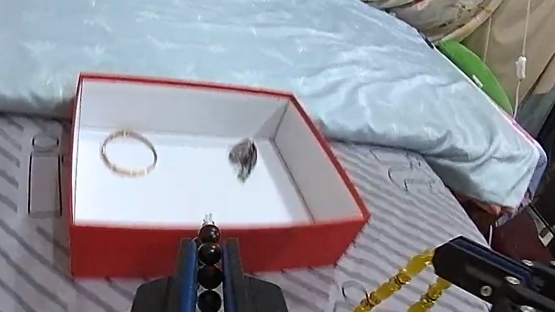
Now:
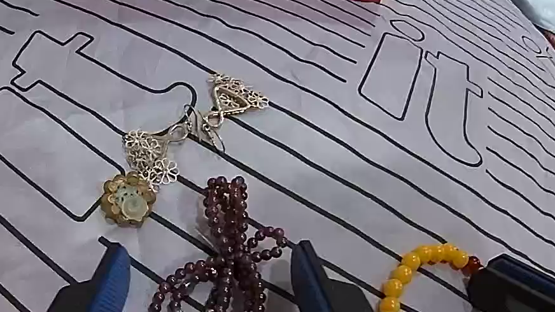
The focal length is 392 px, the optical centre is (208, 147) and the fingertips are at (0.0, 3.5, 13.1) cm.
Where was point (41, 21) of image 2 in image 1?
out of view
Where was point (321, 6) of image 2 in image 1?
[288, 284]
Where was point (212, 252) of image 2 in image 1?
out of view
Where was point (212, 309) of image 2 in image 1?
out of view
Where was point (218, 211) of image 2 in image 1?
out of view
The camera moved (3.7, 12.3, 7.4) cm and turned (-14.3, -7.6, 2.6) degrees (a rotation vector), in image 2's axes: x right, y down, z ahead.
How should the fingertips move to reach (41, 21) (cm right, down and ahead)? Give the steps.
Same point in image 1: out of view, so can't triangulate
Depth ≈ 19.4 cm
Right of the camera ≈ -9.2 cm
Down from the camera ≈ -6.9 cm
Offset = (right, down, depth) - fingertips = (-9.2, -6.9, 19.4) - (0.0, 3.5, 13.1) = (-9.2, -10.4, 6.3) cm
If I closed now, would that point be between the fingertips? no
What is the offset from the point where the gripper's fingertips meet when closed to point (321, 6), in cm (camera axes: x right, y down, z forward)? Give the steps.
Same point in image 1: (288, 284)
Lens distortion: too large to triangulate
Depth ≈ 23.6 cm
Right of the camera ≈ 7.4 cm
Down from the camera ≈ -9.2 cm
Offset = (right, down, depth) - fingertips = (7.4, -9.2, 23.6) - (0.0, 3.5, 13.1) = (7.4, -12.7, 10.5) cm
If I closed now, would that point be between the fingertips? no
